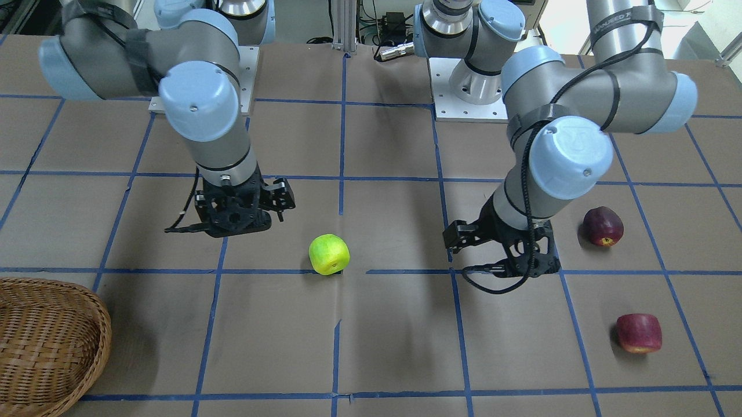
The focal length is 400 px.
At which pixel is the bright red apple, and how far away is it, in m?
(636, 333), 0.756 m
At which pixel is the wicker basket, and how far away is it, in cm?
(55, 336), 74.3 cm
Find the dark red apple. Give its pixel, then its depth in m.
(600, 226), 0.865 m
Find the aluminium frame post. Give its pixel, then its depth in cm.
(345, 11), 108.8 cm
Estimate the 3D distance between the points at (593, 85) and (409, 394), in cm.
58.5
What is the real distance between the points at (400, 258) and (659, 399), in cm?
55.1
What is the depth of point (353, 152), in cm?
100.8
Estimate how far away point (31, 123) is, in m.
1.005
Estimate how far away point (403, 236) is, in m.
0.900
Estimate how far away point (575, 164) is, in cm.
39.3
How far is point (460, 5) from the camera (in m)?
0.833
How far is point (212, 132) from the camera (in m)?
0.448
